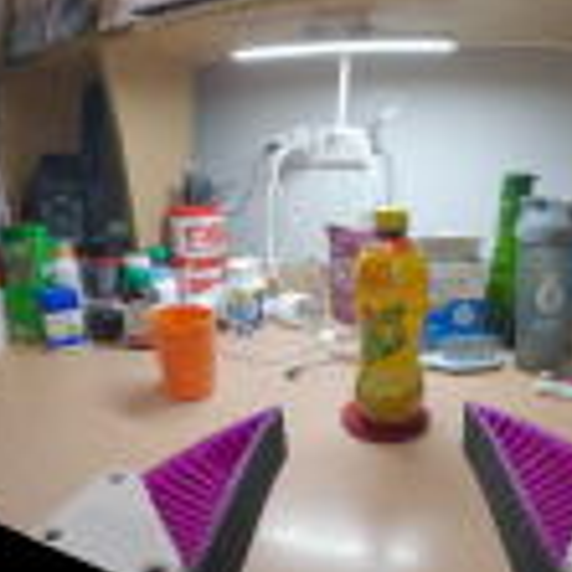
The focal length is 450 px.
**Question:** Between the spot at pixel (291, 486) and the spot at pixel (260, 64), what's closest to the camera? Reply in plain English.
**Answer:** In this photo, of the spot at pixel (291, 486) and the spot at pixel (260, 64), the one closer to the camera is the spot at pixel (291, 486).

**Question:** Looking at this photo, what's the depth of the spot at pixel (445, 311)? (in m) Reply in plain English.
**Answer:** The photo places the spot at pixel (445, 311) at a depth of 0.592 metres.

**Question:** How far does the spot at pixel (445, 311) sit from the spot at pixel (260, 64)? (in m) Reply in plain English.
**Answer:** As the crow flies, the spot at pixel (260, 64) to the spot at pixel (445, 311) is 0.641 metres.

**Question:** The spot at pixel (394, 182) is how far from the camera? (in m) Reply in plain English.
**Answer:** The spot at pixel (394, 182) is at a depth of 0.818 metres.

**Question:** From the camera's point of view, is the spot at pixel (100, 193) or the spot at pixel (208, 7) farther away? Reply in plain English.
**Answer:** Of the pair the spot at pixel (208, 7) and the spot at pixel (100, 193), the one farther out is the spot at pixel (100, 193).

